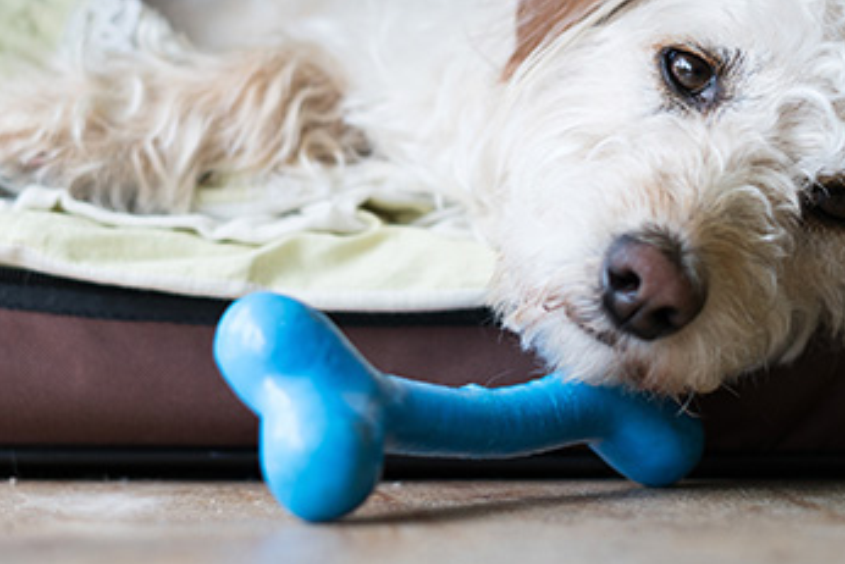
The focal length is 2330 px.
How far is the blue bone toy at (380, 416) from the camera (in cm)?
57.9
